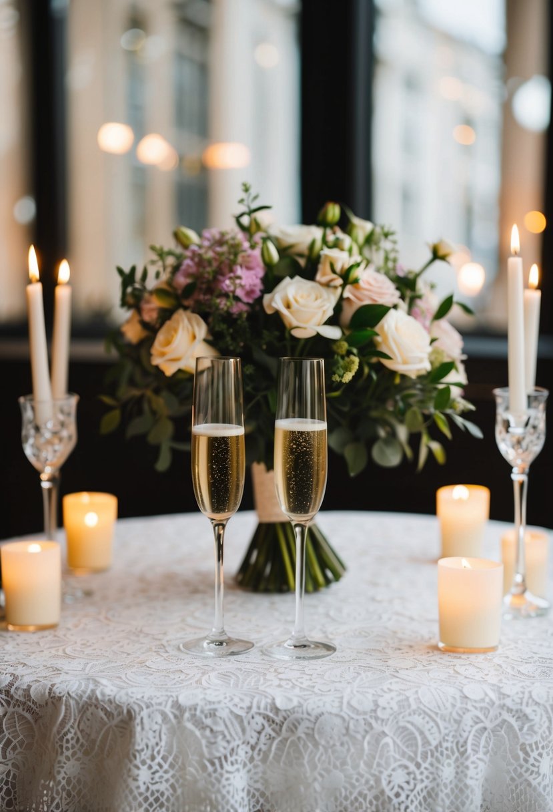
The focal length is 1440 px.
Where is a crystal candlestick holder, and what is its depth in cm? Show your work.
Pixel: (519, 459)
Endpoints: (505, 387), (521, 616)
Size in the image = √((521 − 505)² + (616 − 387)²) = 230 px
True size ≈ 19.7 cm
Distance from the camera = focal length × true size ÷ size in the image = 1440 × 19.7 ÷ 230 = 123.3 cm
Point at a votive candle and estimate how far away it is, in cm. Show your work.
Pixel: (469, 604)
Endpoints: (469, 558), (469, 653)
Size in the image = 653 − 558 = 95 px
True size ≈ 7.4 cm
Distance from the camera = focal length × true size ÷ size in the image = 1440 × 7.4 ÷ 95 = 112.2 cm
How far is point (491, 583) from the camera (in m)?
1.121
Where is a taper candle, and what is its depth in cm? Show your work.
Pixel: (516, 328)
Endpoints: (513, 226), (516, 414)
Size in the image = √((516 − 513)² + (414 − 226)²) = 188 px
True size ≈ 15.9 cm
Distance from the camera = focal length × true size ÷ size in the image = 1440 × 15.9 ÷ 188 = 121.8 cm
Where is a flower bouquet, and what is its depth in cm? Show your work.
Pixel: (279, 320)
Endpoints: (123, 304), (470, 405)
Size in the image = √((470 − 123)² + (405 − 304)²) = 361 px
True size ≈ 32.2 cm
Distance from the camera = focal length × true size ÷ size in the image = 1440 × 32.2 ÷ 361 = 128.4 cm
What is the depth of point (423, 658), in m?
1.109
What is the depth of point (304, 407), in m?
1.074
